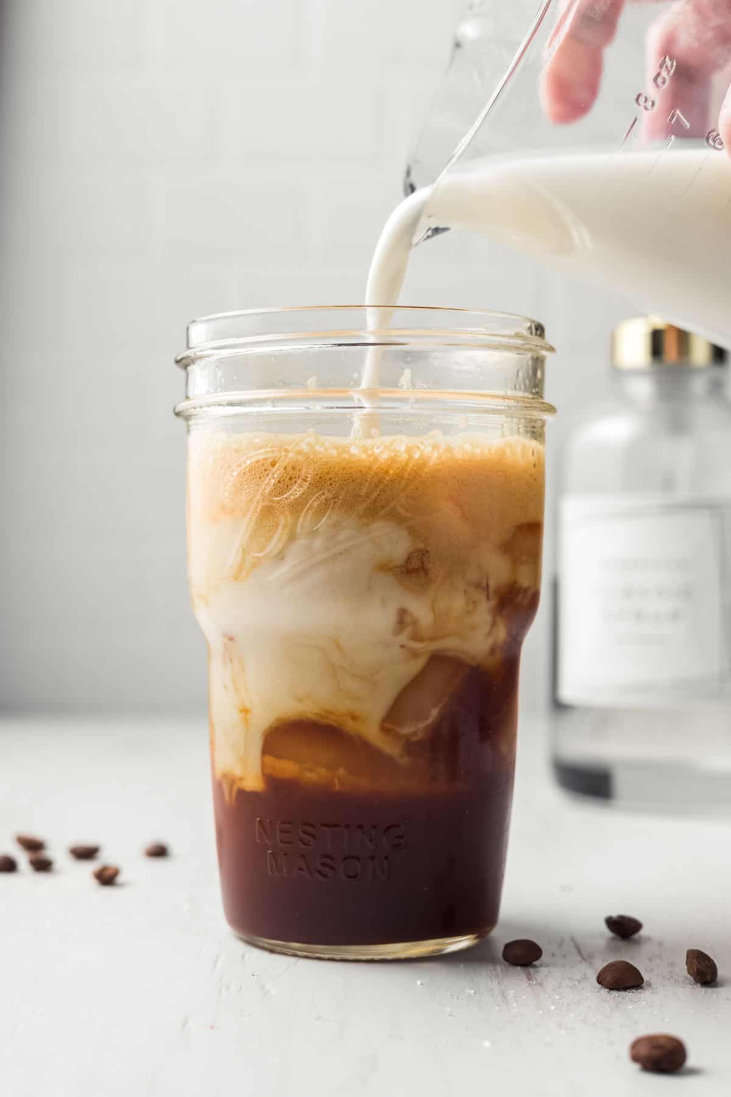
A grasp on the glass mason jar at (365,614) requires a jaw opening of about 8 cm.
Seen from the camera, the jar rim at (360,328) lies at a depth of 45 cm.
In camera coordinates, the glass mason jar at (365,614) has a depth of 43 cm.
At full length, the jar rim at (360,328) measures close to 8 cm.
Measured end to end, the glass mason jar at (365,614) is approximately 15 cm.
